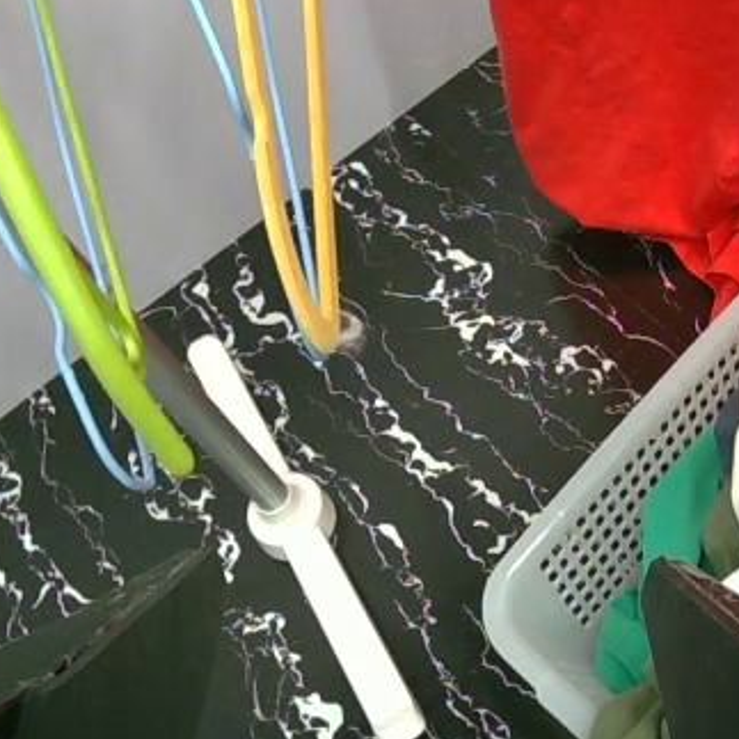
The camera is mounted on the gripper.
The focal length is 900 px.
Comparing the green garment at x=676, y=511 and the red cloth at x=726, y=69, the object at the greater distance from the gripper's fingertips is the red cloth.
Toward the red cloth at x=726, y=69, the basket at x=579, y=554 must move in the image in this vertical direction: up.
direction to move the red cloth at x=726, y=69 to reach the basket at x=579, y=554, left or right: left
